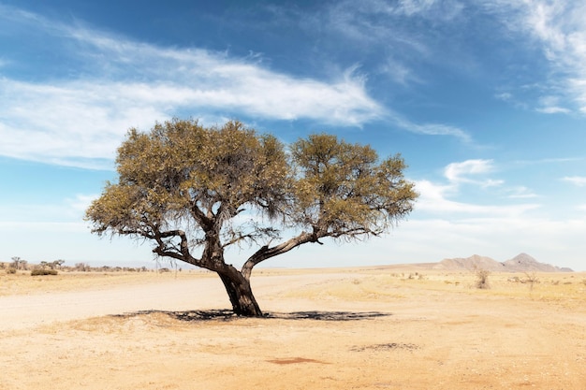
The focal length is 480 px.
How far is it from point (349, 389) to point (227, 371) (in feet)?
10.4

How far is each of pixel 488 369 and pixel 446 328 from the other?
8.90 m

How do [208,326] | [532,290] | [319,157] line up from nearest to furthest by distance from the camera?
[208,326]
[319,157]
[532,290]

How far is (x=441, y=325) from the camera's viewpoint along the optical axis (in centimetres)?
2142

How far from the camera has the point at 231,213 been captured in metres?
22.0

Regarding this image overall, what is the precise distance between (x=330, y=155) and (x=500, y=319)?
1154cm

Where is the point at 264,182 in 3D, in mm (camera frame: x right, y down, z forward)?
(-1285, -548, 21594)

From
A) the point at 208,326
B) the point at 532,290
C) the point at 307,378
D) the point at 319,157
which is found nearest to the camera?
the point at 307,378

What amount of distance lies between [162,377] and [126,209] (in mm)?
10855

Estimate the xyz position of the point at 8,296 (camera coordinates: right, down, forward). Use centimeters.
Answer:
(-2296, 817, 3878)

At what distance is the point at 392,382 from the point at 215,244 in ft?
42.3

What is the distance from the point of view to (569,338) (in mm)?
17000

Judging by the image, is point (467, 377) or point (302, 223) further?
point (302, 223)

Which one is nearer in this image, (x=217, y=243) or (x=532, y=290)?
(x=217, y=243)

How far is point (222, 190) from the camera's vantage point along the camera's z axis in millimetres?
20719

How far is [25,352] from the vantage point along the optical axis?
529 inches

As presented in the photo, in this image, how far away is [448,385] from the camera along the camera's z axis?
9898 millimetres

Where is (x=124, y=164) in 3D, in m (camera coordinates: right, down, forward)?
(-7.34, -1.35, 20.97)

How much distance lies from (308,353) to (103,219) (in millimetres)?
11452

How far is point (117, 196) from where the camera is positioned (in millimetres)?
20125

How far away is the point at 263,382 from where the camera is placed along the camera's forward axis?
10.2 metres

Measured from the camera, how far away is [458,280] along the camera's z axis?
72.9 m

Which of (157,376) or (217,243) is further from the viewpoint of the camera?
(217,243)
